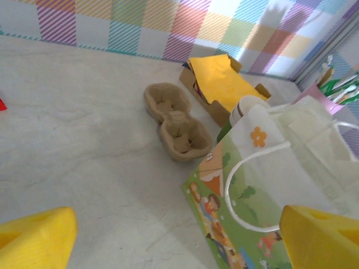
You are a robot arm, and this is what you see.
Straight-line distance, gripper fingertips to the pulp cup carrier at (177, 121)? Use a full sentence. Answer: The gap from the gripper tips to the pulp cup carrier at (177, 121) is around 409 millimetres.
